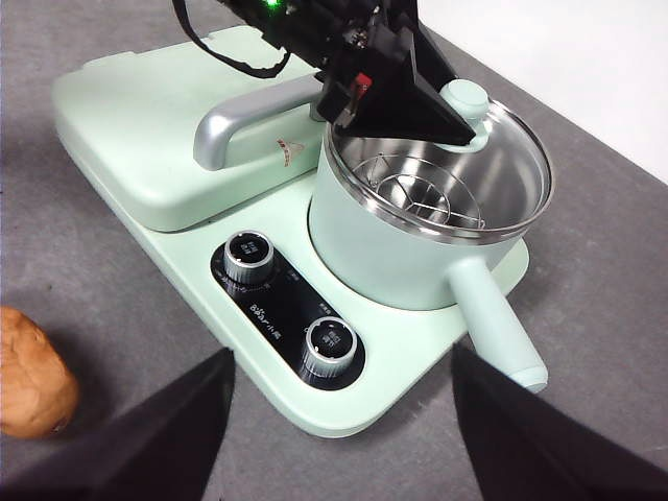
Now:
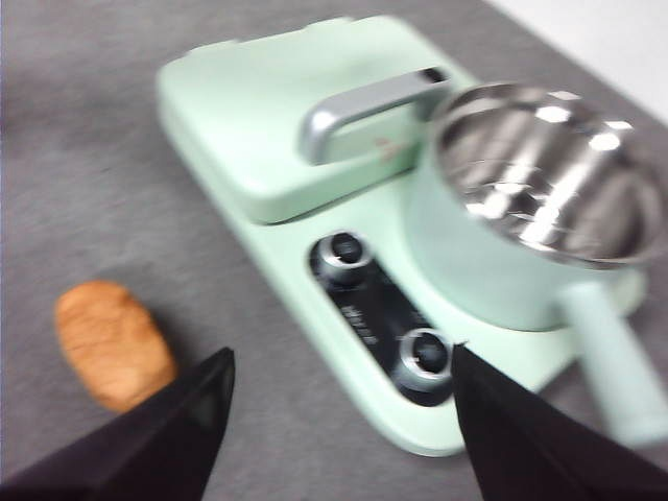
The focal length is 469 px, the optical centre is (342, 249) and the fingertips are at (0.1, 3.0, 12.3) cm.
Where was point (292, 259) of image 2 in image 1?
[197, 264]
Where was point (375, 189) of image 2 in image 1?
[281, 190]
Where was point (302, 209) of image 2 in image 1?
[205, 214]
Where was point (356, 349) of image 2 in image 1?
[264, 345]
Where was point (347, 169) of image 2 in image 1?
[249, 172]
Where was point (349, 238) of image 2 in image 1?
[252, 238]
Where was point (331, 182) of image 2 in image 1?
[233, 185]
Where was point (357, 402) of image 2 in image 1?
[268, 396]
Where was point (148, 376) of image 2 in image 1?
[49, 396]
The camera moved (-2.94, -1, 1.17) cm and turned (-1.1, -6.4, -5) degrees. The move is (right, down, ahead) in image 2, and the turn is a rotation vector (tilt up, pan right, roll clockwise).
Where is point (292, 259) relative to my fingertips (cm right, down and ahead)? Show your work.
Match in image 1: (197, 264)
Lens distortion: small
Without the rotation = (197, 264) rotated by (1.1, 6.4, 5) degrees = (252, 245)
Parallax in x = 252 − 292 = -40 px
Pixels from centre = 252 − 342 = -90 px
Depth = (focal length × move right − pixels from centre × move ahead) ÷ parallax = (469 × (-2.94) − (-90) × 1.17) ÷ (-40) = (-1378.86 − (-105.3)) ÷ (-40) = -1273.56 ÷ (-40) = 31.8 cm
Right of the camera = (x − centre x) × depth ÷ focal length = (292 − 342) × 31.8 ÷ 469 = -3.4 cm
Down from the camera = (y − centre y) × depth ÷ focal length = (259 − 249) × 31.8 ÷ 469 = 0.7 cm
Offset = (right, down, depth) − fingertips = (-3.4, 0.7, 31.8) − (0.1, 3.0, 12.3) = (-3.5, -2.3, 19.5) cm
Between the fingers? no
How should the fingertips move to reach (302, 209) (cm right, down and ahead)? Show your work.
Match in image 1: (205, 214)
Lens distortion: small
Without the rotation = (205, 214) rotated by (1.1, 6.4, 5) degrees = (264, 197)
Parallax in x = 264 − 302 = -38 px
Pixels from centre = 264 − 342 = -78 px
Depth = (focal length × move right − pixels from centre × move ahead) ÷ parallax = (469 × (-2.94) − (-78) × 1.17) ÷ (-38) = (-1378.86 − (-91.26)) ÷ (-38) = -1287.6 ÷ (-38) = 33.9 cm
Right of the camera = (x − centre x) × depth ÷ focal length = (302 − 342) × 33.9 ÷ 469 = -2.9 cm
Down from the camera = (y − centre y) × depth ÷ focal length = (209 − 249) × 33.9 ÷ 469 = -2.9 cm
Offset = (right, down, depth) − fingertips = (-2.9, -2.9, 33.9) − (0.1, 3.0, 12.3) = (-3.0, -5.9, 21.6) cm
Between the fingers? no
